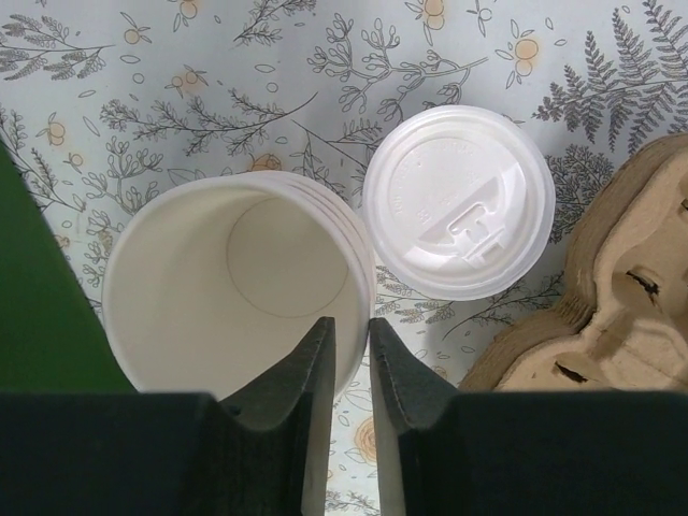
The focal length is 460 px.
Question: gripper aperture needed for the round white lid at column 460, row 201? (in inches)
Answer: 3.7 in

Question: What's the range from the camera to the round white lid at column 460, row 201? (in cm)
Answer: 23.3 cm

